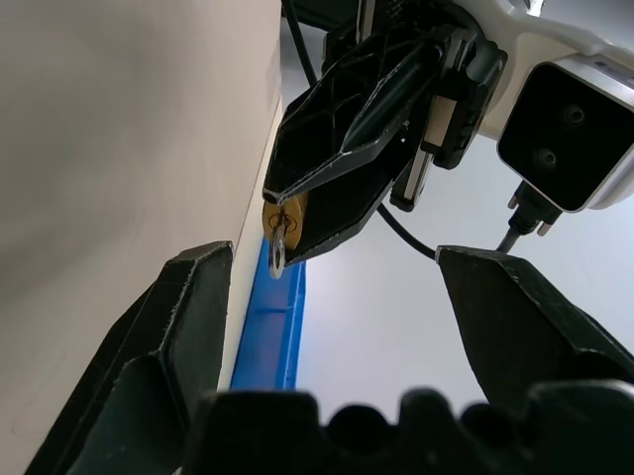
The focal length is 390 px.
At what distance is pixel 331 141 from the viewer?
0.087 meters

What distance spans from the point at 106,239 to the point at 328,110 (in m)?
0.116

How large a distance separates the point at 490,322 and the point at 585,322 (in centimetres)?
1.8

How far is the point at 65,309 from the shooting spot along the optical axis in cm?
13.9

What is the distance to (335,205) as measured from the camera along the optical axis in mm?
117

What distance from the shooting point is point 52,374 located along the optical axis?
0.136 meters

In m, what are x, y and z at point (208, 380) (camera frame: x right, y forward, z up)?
(-0.020, 0.075, -0.028)

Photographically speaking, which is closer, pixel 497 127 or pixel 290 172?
pixel 290 172

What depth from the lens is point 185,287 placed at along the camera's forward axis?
0.071 meters

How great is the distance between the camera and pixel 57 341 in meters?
0.137

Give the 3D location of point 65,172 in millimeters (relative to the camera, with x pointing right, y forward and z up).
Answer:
(-84, 132, 22)

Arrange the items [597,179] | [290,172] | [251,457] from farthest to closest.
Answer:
[597,179], [290,172], [251,457]

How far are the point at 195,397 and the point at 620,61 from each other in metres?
0.151

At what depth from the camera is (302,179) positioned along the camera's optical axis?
0.084m

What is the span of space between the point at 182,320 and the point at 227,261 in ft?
0.138

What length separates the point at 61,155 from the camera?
0.129m

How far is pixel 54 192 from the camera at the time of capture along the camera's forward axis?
0.420ft

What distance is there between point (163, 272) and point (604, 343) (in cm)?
7.7

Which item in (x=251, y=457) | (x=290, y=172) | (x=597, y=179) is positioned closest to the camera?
(x=251, y=457)

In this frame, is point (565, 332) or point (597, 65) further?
point (597, 65)

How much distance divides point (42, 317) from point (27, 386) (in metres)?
0.022

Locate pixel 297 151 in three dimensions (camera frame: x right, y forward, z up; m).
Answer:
(-0.003, 0.088, 0.019)

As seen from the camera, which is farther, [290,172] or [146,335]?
[290,172]
